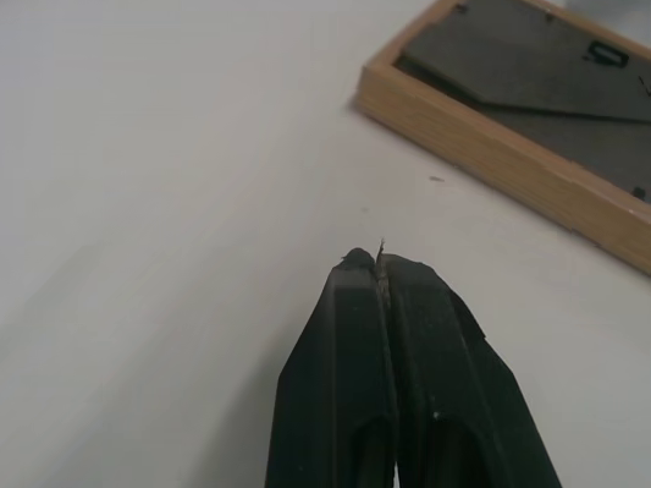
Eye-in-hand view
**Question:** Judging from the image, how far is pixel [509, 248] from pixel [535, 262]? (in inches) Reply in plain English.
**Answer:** I'd say 0.4 in.

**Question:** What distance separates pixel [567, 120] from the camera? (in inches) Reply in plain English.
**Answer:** Approximately 7.6 in.

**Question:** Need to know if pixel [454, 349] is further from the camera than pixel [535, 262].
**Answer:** no

